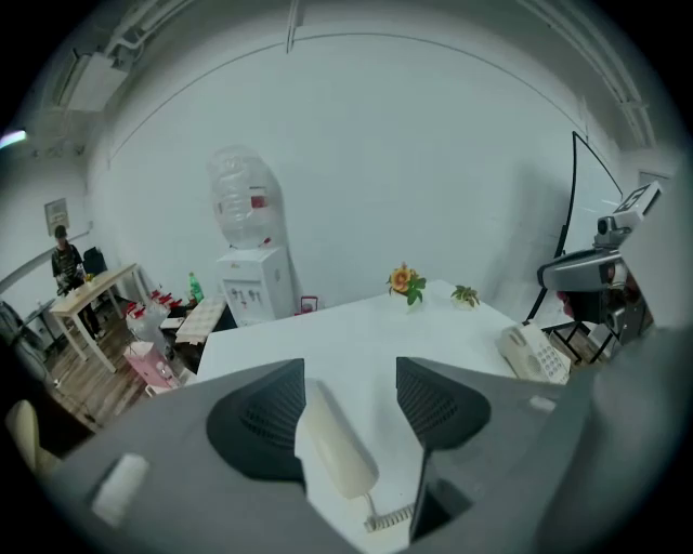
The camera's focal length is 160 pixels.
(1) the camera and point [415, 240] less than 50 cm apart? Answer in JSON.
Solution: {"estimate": false}
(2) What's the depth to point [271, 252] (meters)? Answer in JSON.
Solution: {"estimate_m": 0.764}
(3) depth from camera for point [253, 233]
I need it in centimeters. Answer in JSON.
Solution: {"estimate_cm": 71.3}
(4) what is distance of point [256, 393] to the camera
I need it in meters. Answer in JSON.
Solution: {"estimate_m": 0.050}
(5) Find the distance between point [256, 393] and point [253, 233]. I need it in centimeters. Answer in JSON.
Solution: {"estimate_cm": 82.7}
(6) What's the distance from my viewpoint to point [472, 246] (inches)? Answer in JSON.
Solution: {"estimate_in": 33.5}
